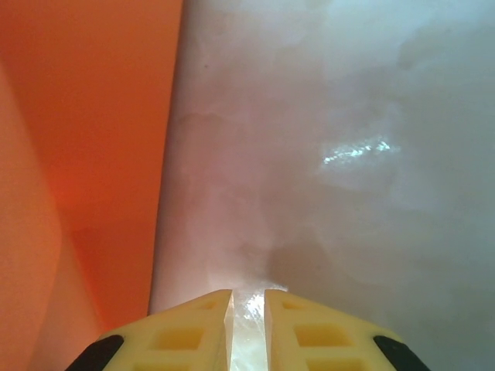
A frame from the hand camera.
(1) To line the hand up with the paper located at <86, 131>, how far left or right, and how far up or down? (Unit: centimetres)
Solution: Left by 6.1 cm; up by 4.2 cm.
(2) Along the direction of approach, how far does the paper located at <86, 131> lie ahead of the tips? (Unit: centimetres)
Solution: ~4.4 cm.
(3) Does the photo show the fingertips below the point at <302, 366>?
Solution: No.
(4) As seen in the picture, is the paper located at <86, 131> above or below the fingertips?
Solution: Above.
